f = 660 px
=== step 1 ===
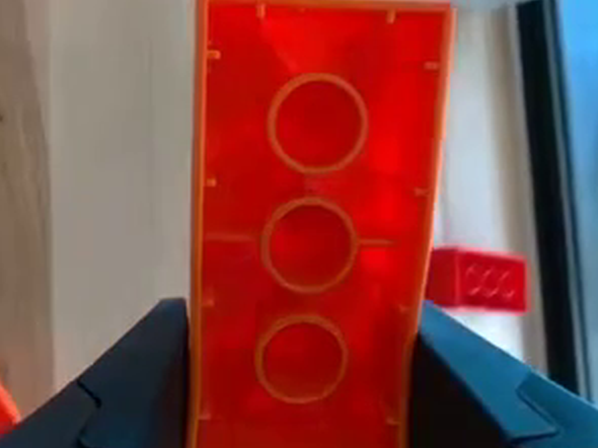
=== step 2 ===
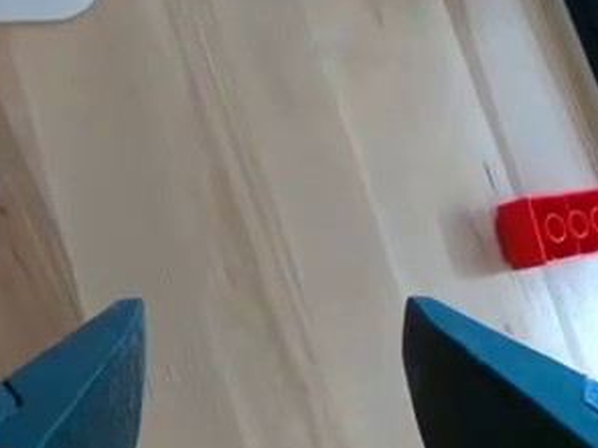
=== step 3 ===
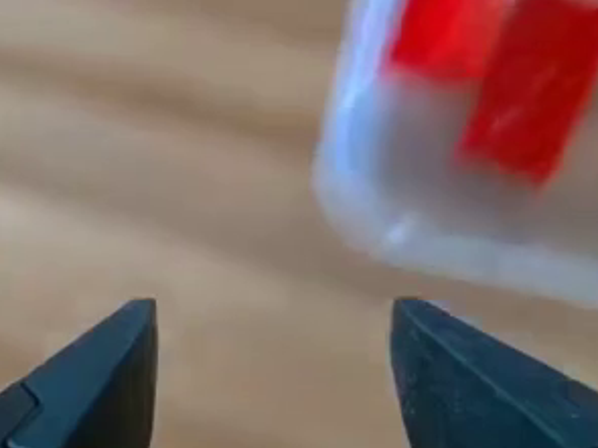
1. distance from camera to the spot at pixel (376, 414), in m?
0.250 meters.
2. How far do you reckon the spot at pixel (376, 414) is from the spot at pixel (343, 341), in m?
0.029 meters.
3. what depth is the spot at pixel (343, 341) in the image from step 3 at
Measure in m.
0.252 meters.
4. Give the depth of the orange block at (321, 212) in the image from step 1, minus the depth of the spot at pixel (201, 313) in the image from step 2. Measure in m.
-0.156 meters.
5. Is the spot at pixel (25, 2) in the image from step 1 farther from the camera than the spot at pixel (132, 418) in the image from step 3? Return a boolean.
True
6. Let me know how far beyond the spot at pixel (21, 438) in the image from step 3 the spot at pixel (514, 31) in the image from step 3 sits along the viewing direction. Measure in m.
0.165 meters.
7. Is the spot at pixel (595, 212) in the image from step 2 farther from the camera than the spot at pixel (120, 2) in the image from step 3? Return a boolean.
True
